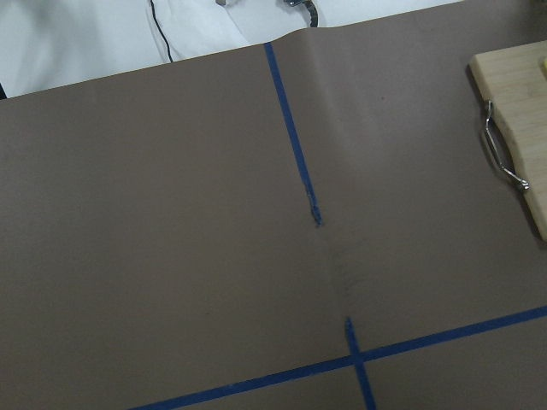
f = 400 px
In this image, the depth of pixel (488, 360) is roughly 41.2 centimeters.
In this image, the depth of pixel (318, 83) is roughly 50.2 centimeters.
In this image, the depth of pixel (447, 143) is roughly 47.6 centimeters.
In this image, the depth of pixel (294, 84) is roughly 50.2 centimeters.
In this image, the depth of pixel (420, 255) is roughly 44.2 centimeters.
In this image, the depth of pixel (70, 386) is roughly 41.5 centimeters.
